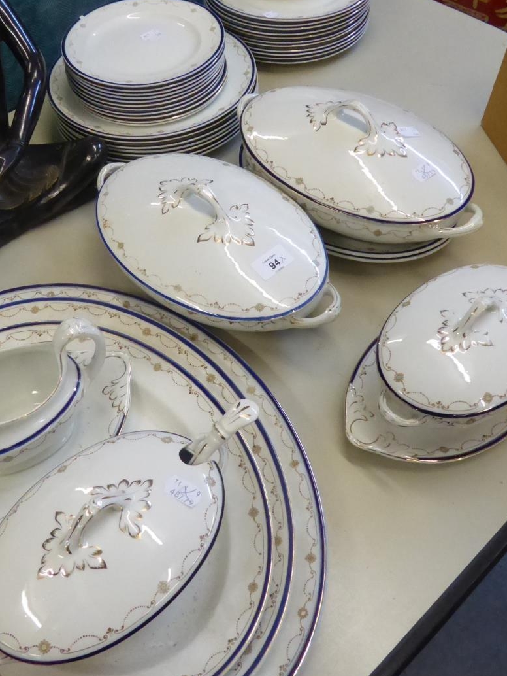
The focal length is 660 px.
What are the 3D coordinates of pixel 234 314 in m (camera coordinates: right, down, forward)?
(-0.02, -0.02, 0.57)

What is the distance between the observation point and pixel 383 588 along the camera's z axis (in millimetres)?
538

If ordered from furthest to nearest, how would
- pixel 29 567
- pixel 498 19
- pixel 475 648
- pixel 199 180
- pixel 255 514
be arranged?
1. pixel 498 19
2. pixel 475 648
3. pixel 199 180
4. pixel 255 514
5. pixel 29 567

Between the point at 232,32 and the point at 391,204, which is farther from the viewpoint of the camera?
the point at 232,32

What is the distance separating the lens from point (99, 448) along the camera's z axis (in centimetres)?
46

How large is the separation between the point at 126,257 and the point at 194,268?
0.07 m

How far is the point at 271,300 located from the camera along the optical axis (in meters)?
0.57

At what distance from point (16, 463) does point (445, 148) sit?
0.51 m

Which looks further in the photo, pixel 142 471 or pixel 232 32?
pixel 232 32

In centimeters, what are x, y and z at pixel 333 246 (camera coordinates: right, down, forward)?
(8, -10, 69)

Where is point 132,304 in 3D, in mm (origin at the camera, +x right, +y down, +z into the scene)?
(-117, -33, 631)

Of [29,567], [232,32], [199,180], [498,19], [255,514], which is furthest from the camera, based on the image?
[498,19]

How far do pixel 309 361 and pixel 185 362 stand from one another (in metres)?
0.13

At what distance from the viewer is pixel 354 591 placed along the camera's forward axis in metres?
0.53

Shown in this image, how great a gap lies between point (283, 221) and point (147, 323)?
0.52ft

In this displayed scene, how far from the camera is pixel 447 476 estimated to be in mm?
593

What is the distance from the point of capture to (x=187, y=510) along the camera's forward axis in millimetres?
439

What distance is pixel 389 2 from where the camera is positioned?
41.3 inches

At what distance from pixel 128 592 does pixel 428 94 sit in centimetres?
77

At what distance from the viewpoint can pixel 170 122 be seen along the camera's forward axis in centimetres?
77

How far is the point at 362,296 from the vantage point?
2.31 feet

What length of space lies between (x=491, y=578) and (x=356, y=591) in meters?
0.82

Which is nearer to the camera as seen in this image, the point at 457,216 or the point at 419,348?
the point at 419,348
